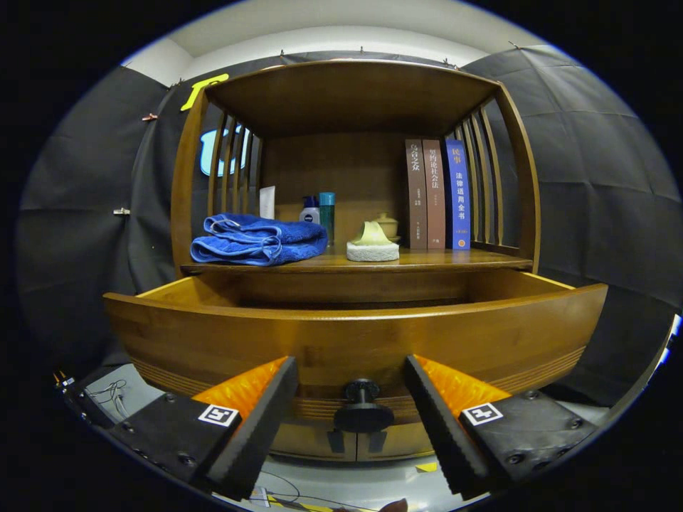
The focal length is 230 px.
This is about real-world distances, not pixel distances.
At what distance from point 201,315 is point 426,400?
163 mm

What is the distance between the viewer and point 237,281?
0.416 m

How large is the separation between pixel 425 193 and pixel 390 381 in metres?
0.404

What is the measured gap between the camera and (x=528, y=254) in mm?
260

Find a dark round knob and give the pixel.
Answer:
[361, 409]

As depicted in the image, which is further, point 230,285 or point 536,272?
point 230,285

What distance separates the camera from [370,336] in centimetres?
14.3

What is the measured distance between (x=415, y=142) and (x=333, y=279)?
1.205ft

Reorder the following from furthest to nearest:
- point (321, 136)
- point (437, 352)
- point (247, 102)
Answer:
point (321, 136), point (247, 102), point (437, 352)

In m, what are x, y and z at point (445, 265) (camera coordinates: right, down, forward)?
(0.131, 0.013, 0.272)

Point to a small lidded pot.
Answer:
[386,225]

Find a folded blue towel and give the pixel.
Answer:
(257,240)

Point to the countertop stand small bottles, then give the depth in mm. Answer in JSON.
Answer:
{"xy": [324, 210], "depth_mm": 540}

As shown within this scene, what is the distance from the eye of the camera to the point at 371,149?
1.932 feet

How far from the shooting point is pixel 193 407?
6.0 cm

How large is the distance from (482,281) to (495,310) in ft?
0.842

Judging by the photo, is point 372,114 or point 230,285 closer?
point 230,285

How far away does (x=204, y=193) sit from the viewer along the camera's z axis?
36.67 inches

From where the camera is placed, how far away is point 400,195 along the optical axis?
59.9 cm

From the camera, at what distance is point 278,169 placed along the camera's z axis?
24.17 inches

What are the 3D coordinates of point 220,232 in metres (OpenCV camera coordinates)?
(-0.190, -0.043, 0.329)
